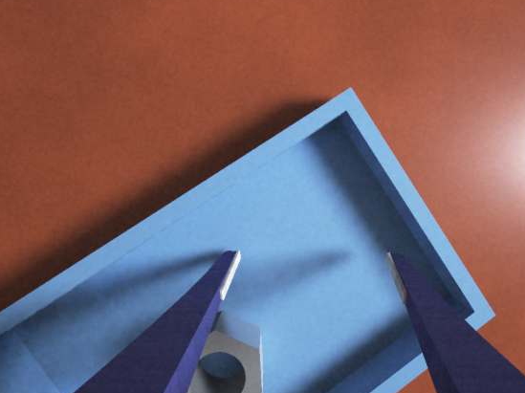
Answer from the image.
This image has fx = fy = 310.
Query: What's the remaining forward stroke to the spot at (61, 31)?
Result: 0.9 inches.
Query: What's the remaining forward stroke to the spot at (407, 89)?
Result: 1.5 inches.
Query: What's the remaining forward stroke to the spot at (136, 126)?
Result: 0.6 inches.
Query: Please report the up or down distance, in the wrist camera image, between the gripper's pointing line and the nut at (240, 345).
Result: 1.0 inches down.
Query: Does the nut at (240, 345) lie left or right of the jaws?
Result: Left.
